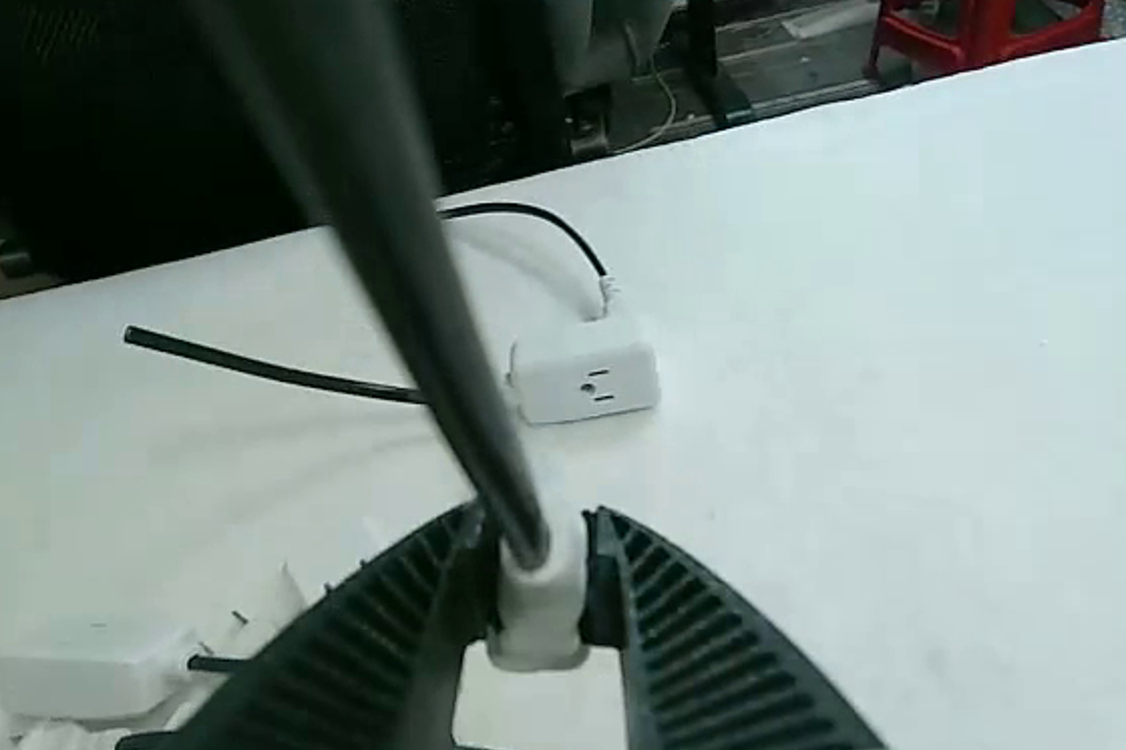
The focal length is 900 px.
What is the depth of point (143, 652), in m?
0.247
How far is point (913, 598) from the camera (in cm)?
24.7
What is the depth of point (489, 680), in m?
0.251
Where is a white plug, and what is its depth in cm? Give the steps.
Location: (79, 668)
Opposite edges: (95, 620), (95, 718)
Span in pixels = 718 - 620 = 98 px
Real span: about 2.8 cm
Depth = focal length * real span / span in pixels = 900 * 2.8 / 98 = 25.7 cm
